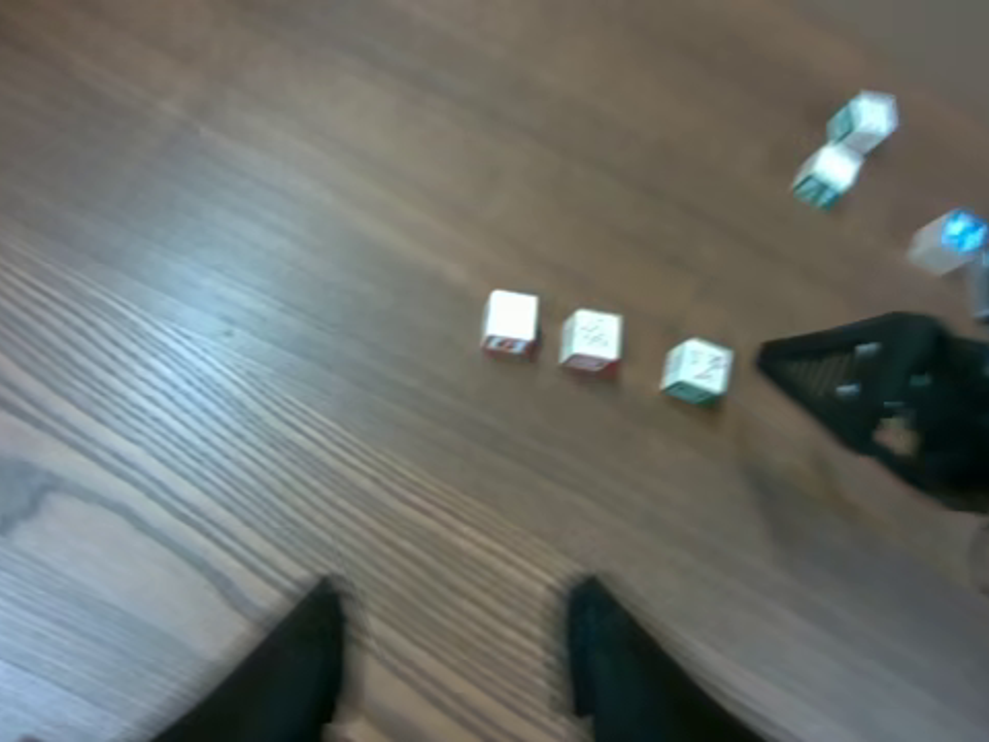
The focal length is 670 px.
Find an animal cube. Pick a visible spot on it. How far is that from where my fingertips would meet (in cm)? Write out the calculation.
Where the fingertips would meet: pixel (459, 610), depth ≈ 9.5 cm
Animal cube: pixel (699, 361), depth ≈ 43.1 cm
Ahead = object depth − fingertip depth = 43.1 − 9.5 = 33.6 cm
Right of the fingertips ≈ 15.1 cm
Down from the fingertips ≈ -4.1 cm
Straight-line distance = √(ahead² + right² + down²) = √(33.6² + 15.1² + (-4.1)²) = 37.1 cm
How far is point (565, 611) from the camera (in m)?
0.406
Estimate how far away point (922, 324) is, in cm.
29.1
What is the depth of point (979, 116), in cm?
56.6
